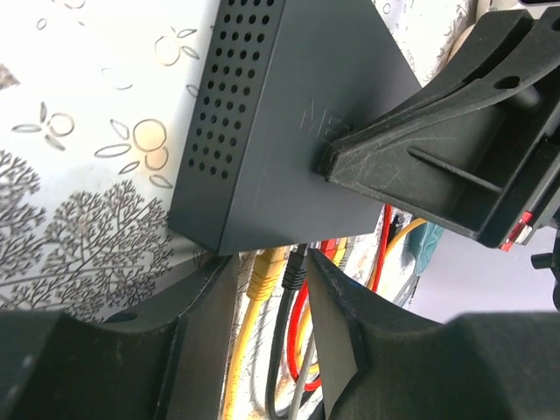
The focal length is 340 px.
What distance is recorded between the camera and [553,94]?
13.8 centimetres

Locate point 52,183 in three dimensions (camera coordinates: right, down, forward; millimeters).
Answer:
(-54, -7, 83)

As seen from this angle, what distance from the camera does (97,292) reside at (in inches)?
4.07

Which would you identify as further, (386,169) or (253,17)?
(386,169)

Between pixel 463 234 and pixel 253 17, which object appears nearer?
pixel 253 17

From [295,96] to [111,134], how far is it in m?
0.06

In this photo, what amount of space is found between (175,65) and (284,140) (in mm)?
41

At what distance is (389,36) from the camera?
154mm

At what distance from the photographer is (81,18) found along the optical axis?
77 millimetres

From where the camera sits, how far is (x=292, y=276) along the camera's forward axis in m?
0.18

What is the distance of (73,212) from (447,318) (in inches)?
28.89

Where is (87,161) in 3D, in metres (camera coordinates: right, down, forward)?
(-0.048, -0.013, 0.088)

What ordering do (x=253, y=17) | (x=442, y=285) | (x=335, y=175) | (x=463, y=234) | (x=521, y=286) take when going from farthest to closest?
(x=442, y=285) > (x=521, y=286) > (x=463, y=234) > (x=335, y=175) > (x=253, y=17)

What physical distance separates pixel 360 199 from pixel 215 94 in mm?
111

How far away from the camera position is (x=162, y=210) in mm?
113

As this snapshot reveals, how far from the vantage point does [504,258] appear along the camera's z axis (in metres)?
0.57

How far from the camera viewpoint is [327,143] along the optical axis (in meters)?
0.14

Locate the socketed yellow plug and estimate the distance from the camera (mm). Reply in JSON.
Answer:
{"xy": [255, 278], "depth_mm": 162}
